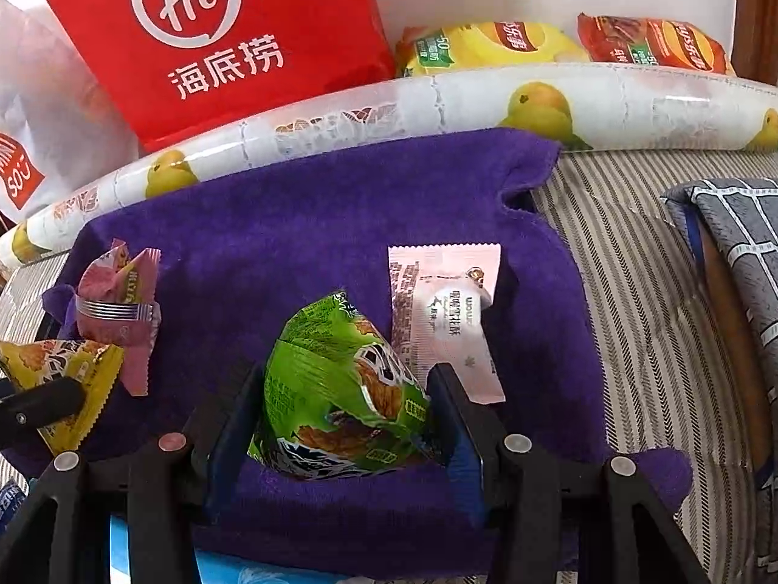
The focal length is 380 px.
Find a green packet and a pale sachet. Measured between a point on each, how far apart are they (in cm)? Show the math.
Green packet: at (338, 396), depth ≈ 8.8 cm
Pale sachet: at (442, 323), depth ≈ 14.8 cm
Difference in the image plane ≈ 4.2 cm
Depth difference = 14.8 - 8.8 = 6.0 cm
Straight-line distance = sqrt(difference in the image plane^2 + depth difference^2) = sqrt(4.2^2 + 6.0^2) = 7.3 cm
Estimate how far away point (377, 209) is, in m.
0.212
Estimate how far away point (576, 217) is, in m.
0.188
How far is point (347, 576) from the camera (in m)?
0.078
